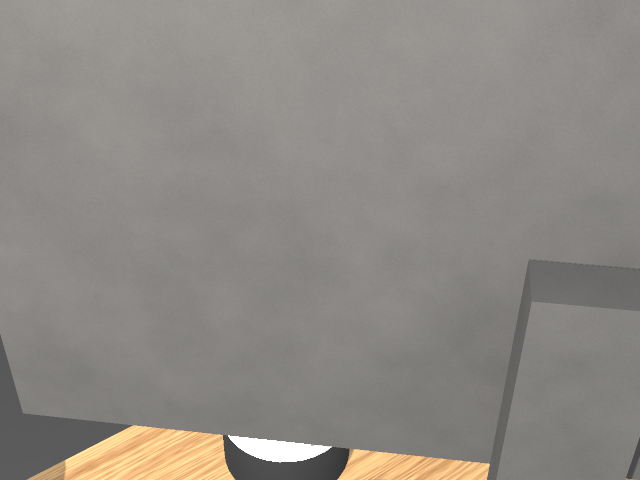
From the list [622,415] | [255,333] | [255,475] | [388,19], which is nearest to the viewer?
[388,19]

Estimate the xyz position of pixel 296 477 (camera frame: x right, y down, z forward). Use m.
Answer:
(-0.015, 0.155, 0.594)

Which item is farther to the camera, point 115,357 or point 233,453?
point 233,453

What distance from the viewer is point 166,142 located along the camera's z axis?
0.356 meters

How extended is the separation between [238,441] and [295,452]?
39 millimetres

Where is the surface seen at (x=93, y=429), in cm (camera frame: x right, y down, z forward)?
(-35.5, 29.7, 143.0)

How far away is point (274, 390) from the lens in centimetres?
43.5

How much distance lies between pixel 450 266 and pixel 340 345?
68mm

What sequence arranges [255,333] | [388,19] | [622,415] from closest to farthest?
[388,19], [622,415], [255,333]

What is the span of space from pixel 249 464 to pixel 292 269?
0.250 metres

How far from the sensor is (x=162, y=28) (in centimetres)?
32.6

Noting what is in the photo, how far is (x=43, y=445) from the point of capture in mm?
1405

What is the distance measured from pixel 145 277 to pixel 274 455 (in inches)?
8.71

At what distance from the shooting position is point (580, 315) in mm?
347

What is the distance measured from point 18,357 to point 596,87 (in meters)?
0.295

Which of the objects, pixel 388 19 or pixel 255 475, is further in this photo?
pixel 255 475

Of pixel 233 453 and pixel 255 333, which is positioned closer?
pixel 255 333

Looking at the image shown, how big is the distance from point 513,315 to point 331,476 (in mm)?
269

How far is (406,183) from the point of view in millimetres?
353

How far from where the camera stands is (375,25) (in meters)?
0.315

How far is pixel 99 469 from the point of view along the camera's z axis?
0.627 meters

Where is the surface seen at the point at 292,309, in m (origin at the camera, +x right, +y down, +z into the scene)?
(-0.012, 0.031, 0.401)

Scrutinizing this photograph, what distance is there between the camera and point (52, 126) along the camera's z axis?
0.358 m
